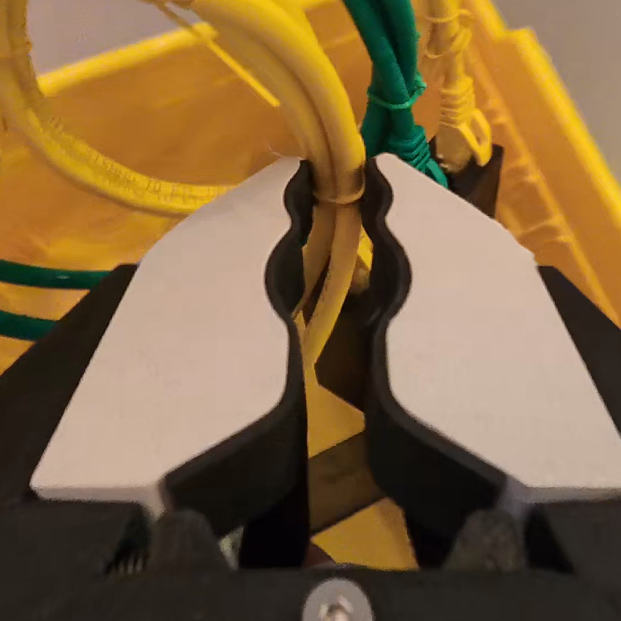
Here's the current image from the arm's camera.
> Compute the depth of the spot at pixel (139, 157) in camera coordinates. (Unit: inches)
8 in
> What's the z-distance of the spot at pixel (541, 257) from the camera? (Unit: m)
0.21 m
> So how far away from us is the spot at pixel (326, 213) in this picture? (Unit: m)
0.13 m
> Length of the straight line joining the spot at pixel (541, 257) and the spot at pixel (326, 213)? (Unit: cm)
11 cm
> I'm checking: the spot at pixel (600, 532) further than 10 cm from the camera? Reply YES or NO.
NO
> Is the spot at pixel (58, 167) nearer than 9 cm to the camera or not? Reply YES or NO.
NO
